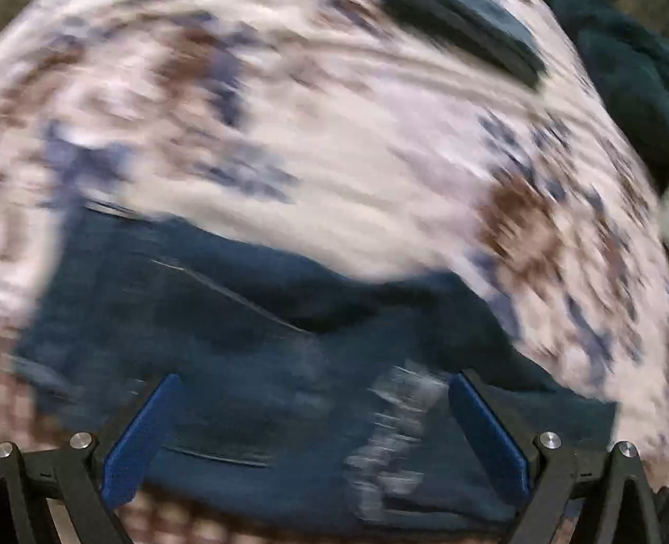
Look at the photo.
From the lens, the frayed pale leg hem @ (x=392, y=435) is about 20.3 cm away.
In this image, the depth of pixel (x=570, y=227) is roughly 32.8 cm.
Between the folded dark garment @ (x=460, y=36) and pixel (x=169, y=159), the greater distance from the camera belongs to the folded dark garment @ (x=460, y=36).
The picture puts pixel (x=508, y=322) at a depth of 27.1 cm.
